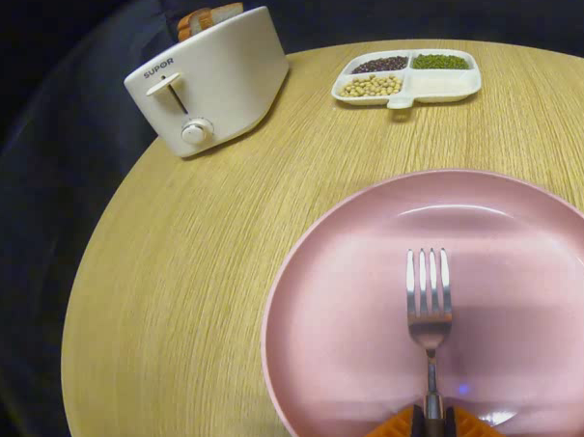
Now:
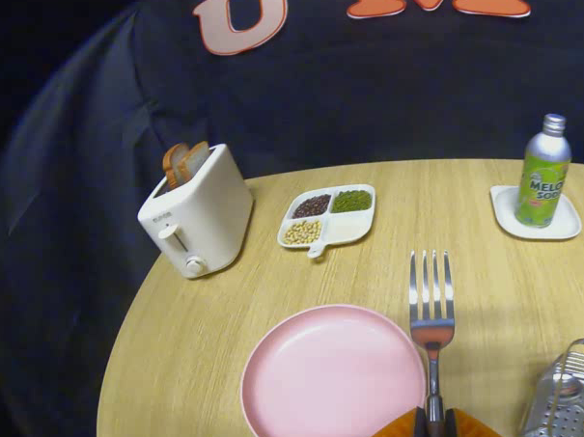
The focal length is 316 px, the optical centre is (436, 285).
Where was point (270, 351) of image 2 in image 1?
[323, 248]
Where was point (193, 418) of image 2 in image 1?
[174, 381]
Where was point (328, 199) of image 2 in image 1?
[405, 59]
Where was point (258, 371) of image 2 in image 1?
[296, 292]
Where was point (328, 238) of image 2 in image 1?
[415, 93]
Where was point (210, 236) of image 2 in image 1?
[226, 93]
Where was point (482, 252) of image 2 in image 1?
out of view
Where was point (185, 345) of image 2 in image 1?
[167, 254]
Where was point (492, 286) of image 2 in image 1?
out of view
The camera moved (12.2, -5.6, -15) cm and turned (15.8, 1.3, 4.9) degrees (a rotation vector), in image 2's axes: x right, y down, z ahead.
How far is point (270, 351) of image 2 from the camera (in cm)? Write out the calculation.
In image 1: (323, 248)
Lens distortion: too large to triangulate
Depth by eye ≈ 32.7 cm
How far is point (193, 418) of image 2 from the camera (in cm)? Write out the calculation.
In image 1: (174, 381)
Lens distortion: too large to triangulate
Depth by eye ≈ 27.7 cm
